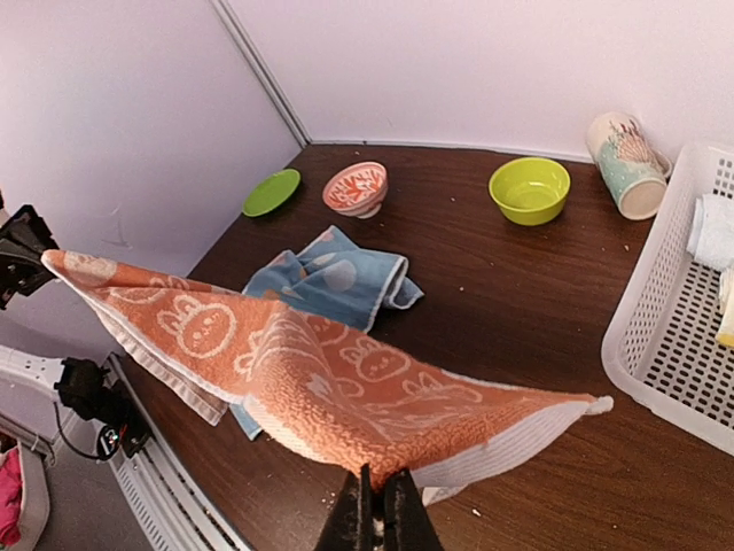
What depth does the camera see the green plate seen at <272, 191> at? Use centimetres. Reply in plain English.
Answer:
The green plate seen at <272, 191> has a depth from the camera of 84.5 cm.
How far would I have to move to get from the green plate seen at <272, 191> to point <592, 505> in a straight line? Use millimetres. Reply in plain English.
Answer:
As the crow flies, the green plate seen at <272, 191> to point <592, 505> is 817 mm.
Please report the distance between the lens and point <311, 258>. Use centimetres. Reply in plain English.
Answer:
Looking through the camera, point <311, 258> is about 63.2 cm away.
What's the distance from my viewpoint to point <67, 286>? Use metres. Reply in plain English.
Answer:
Seen from the camera, point <67, 286> lies at a depth of 0.635 m.
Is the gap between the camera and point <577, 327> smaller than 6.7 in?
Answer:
No
